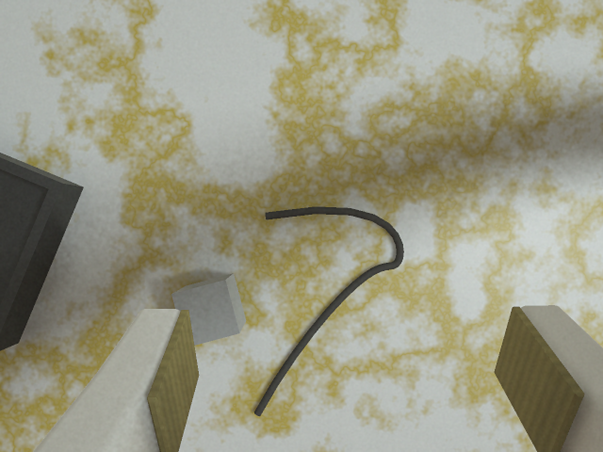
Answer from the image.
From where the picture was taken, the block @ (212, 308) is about 22 centimeters away.
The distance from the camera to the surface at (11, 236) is 25 centimeters.
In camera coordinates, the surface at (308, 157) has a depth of 25 centimeters.
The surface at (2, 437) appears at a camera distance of 25 centimeters.
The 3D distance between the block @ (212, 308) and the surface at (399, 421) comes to 13 centimeters.
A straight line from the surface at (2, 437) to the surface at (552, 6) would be 42 centimeters long.
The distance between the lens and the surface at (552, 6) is 26 centimeters.
